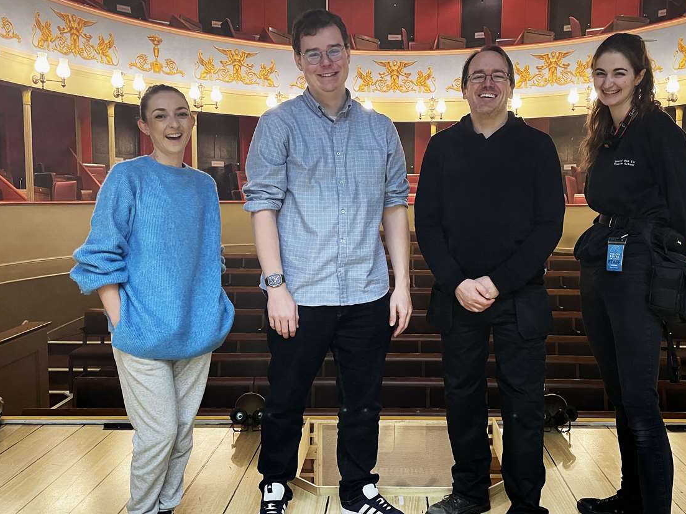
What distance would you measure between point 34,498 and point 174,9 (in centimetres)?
870

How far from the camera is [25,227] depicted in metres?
6.19

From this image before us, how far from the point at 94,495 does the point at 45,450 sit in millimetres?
460

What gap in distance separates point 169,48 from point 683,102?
20.7 ft

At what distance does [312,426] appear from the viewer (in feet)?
8.34

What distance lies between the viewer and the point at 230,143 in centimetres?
1068

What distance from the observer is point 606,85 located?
5.17 ft

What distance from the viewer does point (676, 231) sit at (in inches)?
59.6

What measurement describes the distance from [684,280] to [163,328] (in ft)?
4.06

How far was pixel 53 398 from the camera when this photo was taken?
533cm

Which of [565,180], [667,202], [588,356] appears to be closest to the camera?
[667,202]

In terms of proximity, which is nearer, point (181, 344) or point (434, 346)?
point (181, 344)

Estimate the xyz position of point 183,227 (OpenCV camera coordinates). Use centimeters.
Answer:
(-40, -7, 165)

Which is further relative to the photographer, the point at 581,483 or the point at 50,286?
the point at 50,286

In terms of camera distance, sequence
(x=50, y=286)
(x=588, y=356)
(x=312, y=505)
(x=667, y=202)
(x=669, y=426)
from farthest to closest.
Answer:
(x=50, y=286), (x=588, y=356), (x=669, y=426), (x=312, y=505), (x=667, y=202)

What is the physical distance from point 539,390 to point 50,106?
8.58 meters

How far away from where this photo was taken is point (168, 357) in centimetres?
159

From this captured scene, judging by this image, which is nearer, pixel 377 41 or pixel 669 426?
pixel 669 426

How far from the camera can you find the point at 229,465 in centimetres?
224

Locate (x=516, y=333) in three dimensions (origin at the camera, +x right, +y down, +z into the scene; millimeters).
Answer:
(461, 204, 1668)

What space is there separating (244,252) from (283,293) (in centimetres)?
605

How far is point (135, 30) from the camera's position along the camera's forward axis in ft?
25.6

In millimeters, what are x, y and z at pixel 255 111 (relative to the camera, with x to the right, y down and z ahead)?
(-1199, -2002, 8964)
